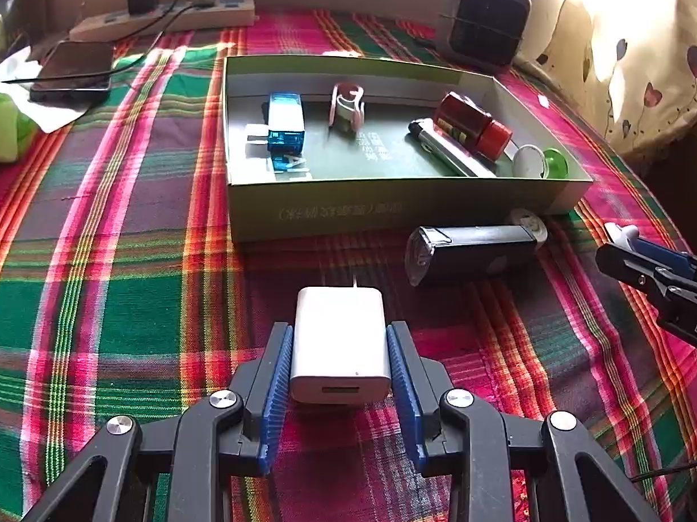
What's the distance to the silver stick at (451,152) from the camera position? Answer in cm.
22.0cm
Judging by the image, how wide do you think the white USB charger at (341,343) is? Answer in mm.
30mm
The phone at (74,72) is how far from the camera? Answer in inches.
8.5in
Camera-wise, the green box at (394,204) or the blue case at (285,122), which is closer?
the green box
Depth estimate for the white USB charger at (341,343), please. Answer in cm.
10.8cm
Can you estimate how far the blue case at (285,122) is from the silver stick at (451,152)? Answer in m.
0.110m
